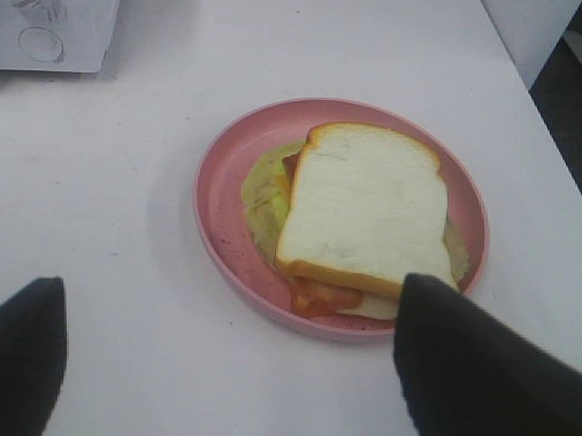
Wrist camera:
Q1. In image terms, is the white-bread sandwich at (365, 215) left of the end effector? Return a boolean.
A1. false

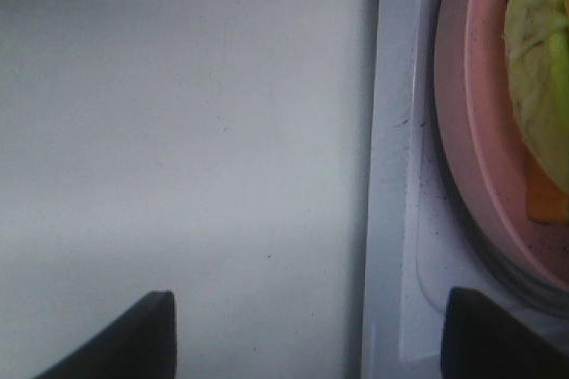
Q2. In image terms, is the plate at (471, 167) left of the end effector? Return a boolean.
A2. false

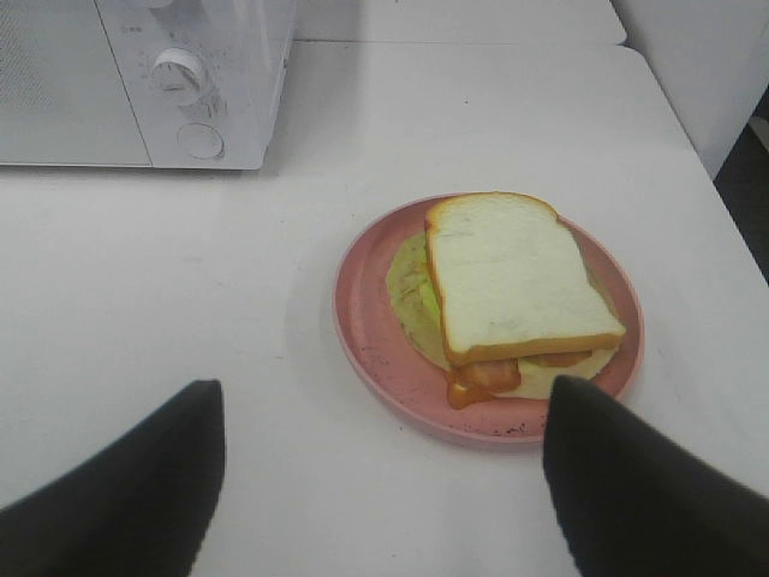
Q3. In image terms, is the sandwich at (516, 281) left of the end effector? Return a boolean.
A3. false

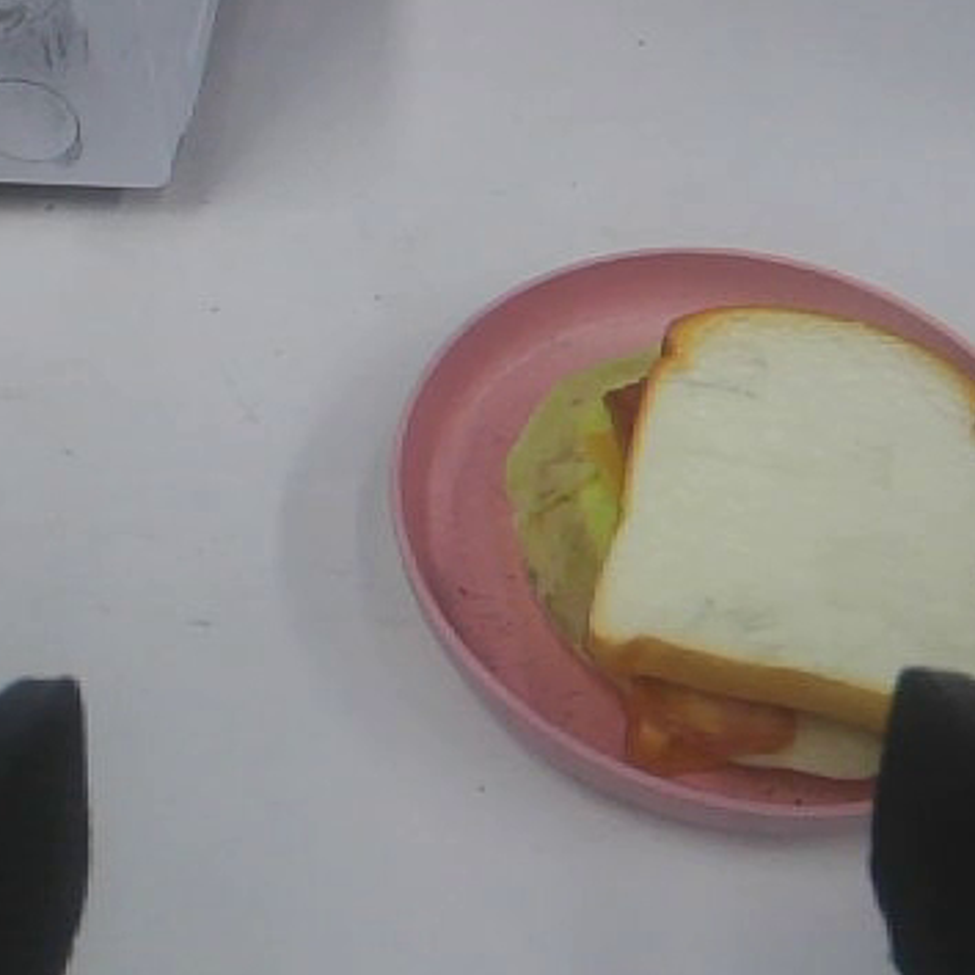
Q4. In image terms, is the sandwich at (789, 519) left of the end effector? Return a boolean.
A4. false

